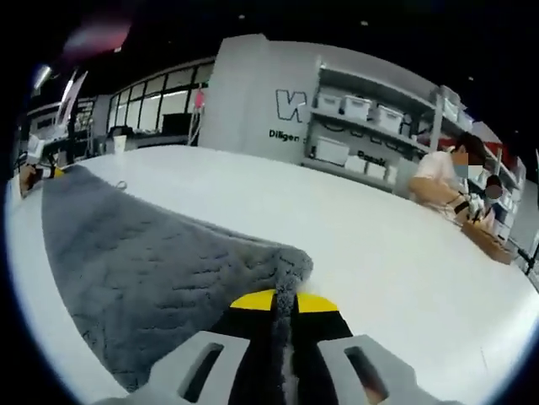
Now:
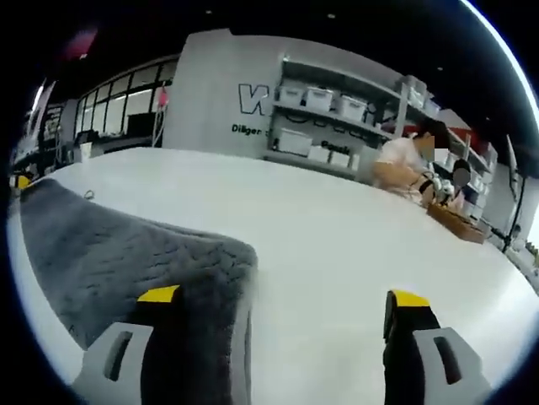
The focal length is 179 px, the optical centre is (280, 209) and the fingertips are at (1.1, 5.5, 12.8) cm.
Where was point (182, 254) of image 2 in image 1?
[234, 260]
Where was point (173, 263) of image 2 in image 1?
[225, 271]
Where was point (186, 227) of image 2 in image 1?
[231, 229]
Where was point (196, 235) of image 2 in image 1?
[248, 240]
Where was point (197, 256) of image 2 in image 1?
[252, 265]
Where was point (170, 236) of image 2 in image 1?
[217, 238]
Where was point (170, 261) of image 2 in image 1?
[220, 268]
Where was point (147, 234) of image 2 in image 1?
[189, 234]
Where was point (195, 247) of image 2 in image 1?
[249, 253]
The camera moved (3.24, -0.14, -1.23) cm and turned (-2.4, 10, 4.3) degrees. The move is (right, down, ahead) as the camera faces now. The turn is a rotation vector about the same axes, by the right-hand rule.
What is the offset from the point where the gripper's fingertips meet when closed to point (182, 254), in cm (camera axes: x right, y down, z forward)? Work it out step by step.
In image 1: (234, 260)
Lens distortion: too large to triangulate
Depth ≈ 15.0 cm
Right of the camera ≈ -9.4 cm
Down from the camera ≈ 4.3 cm
Offset = (right, down, depth) - fingertips = (-9.4, 4.3, 15.0) - (1.1, 5.5, 12.8) = (-10.5, -1.2, 2.2) cm
Between the fingers? no
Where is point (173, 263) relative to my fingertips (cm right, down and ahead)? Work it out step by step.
In image 1: (225, 271)
Lens distortion: too large to triangulate
Depth ≈ 13.6 cm
Right of the camera ≈ -9.6 cm
Down from the camera ≈ 4.9 cm
Offset = (right, down, depth) - fingertips = (-9.6, 4.9, 13.6) - (1.1, 5.5, 12.8) = (-10.7, -0.6, 0.8) cm
Between the fingers? no
